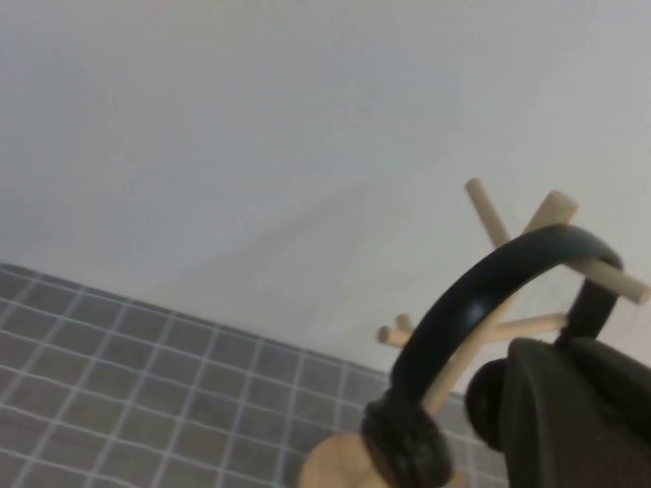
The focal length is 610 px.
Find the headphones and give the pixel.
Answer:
[477, 290]

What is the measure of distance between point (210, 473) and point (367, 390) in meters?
0.209

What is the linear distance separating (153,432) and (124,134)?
0.271m

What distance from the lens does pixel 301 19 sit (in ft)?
1.615

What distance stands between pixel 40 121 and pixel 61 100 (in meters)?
0.033

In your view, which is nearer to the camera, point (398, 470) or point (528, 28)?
point (398, 470)

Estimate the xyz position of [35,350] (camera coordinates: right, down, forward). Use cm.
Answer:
(-27.1, 9.4, 59.4)

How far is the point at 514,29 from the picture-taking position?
0.477 metres

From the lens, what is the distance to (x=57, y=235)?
0.637m

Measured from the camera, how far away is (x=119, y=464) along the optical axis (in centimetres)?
51.7

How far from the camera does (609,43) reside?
47.5 centimetres

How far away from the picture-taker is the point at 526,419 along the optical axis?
0.085 meters

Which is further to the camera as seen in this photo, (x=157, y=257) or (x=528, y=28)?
(x=157, y=257)

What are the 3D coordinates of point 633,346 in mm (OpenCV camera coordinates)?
(324, 97, 642)

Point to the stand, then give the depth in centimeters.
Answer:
[489,214], 43.3 centimeters

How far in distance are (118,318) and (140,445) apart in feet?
0.552

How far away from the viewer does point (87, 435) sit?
1.743 feet

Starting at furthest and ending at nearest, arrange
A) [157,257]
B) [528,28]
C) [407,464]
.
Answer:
[157,257], [528,28], [407,464]

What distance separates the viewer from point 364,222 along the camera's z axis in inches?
23.28
